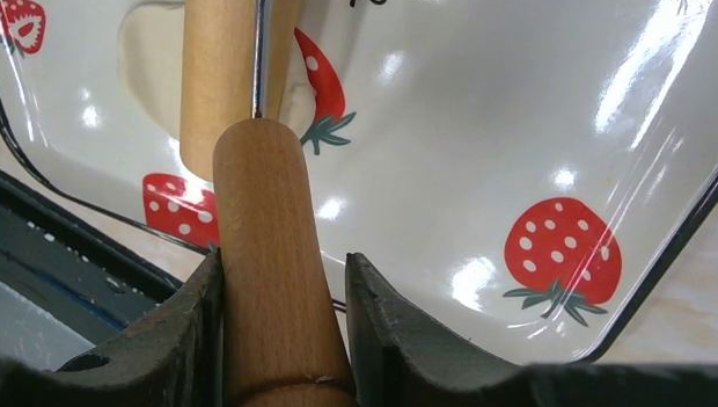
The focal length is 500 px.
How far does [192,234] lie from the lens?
0.960 ft

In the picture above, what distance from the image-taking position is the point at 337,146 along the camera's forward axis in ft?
0.746

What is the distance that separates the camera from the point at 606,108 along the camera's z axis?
0.181 m

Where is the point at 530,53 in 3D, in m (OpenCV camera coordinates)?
(0.059, -0.052, 0.178)

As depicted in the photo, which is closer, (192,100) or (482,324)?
(192,100)

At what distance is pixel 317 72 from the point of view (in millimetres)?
209

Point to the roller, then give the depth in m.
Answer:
[219,50], 0.169 m

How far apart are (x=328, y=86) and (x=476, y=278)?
114mm

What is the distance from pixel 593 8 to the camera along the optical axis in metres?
0.164

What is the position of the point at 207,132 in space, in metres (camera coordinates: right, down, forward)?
(-0.059, -0.028, 0.190)

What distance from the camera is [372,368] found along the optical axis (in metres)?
0.102

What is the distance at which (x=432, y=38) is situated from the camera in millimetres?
186

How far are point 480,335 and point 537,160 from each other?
0.105 m

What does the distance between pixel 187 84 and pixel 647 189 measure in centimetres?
17.5

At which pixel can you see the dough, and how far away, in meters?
(147, 56), 0.231 meters

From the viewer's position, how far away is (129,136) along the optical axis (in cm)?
27.1

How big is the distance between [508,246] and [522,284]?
0.074 ft

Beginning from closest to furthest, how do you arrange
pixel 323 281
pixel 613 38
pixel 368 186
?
pixel 323 281, pixel 613 38, pixel 368 186

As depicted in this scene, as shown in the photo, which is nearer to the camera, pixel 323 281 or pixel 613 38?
pixel 323 281
